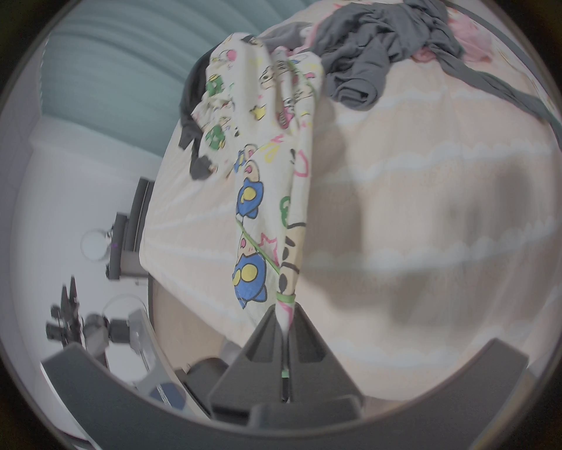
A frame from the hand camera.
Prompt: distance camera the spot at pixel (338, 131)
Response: approx. 0.144 m

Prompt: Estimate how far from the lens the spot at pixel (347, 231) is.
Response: approx. 0.121 m

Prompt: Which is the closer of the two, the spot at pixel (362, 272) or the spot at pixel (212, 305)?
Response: the spot at pixel (362, 272)

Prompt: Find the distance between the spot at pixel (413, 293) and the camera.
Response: approx. 0.081 m

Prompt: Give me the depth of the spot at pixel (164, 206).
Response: approx. 0.549 m

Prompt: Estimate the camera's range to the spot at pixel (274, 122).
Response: approx. 0.128 m

